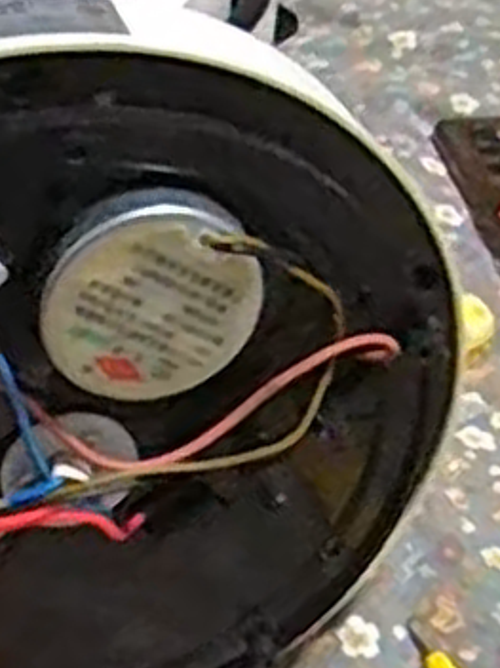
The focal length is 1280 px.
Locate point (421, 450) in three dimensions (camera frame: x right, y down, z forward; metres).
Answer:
(0.045, 0.030, 0.342)

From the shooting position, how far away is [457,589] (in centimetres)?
38.4

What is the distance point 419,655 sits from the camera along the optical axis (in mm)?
377

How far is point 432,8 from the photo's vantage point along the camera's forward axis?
25.37 inches

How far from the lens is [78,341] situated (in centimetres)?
27.4

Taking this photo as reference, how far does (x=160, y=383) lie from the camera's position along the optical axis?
287 millimetres

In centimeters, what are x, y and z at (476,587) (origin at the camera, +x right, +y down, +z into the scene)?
(6.6, 7.4, 38.3)

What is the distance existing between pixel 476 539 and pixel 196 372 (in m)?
0.142

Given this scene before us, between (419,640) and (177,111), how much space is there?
187mm

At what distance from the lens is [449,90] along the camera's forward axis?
593mm

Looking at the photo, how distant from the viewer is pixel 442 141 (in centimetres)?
57.2

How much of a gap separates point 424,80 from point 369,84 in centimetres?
2.6

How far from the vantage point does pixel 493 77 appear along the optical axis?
60.2 cm

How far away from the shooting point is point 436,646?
1.241 feet

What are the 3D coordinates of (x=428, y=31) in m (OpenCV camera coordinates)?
(0.088, -0.148, 0.622)
